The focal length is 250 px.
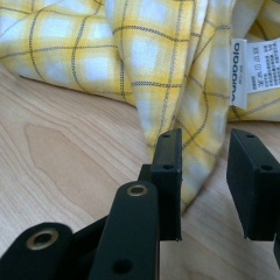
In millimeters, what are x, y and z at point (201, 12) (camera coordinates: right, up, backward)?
(27, 57, -109)

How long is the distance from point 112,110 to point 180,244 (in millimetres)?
89

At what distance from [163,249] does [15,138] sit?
0.111m

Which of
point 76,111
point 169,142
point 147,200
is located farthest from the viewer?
point 76,111

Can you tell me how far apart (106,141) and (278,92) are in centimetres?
9.6

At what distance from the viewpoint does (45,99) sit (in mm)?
178

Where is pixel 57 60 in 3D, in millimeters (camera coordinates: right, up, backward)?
(-48, 48, -160)

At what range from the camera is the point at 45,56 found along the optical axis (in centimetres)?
16.2

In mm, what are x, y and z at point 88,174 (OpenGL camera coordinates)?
(-27, -18, -140)

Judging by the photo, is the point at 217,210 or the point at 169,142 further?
the point at 217,210

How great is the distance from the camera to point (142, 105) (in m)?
0.105

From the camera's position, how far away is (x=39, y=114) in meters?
0.172

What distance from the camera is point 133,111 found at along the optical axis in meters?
0.157

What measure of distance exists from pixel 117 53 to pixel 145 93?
0.170ft

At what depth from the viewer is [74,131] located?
0.158 meters

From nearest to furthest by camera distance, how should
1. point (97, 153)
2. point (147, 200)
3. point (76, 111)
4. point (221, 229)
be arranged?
point (147, 200)
point (221, 229)
point (97, 153)
point (76, 111)

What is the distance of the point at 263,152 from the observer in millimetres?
75

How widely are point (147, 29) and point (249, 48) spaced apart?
5.4cm

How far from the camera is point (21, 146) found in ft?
0.526

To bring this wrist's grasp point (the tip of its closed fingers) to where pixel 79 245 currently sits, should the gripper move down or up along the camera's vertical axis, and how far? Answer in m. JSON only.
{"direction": "down", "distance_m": 0.020}

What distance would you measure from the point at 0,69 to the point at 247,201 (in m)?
0.201

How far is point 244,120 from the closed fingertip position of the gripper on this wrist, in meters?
0.047

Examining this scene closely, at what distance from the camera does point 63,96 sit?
6.95 inches

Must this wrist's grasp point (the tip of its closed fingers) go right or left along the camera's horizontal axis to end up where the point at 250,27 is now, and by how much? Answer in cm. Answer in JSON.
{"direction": "right", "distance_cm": 2.9}

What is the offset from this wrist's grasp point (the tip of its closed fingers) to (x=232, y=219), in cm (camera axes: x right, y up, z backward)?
(1.5, -3.0, -0.1)

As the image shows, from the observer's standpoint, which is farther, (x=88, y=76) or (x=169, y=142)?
(x=88, y=76)

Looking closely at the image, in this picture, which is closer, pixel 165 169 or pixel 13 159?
pixel 165 169
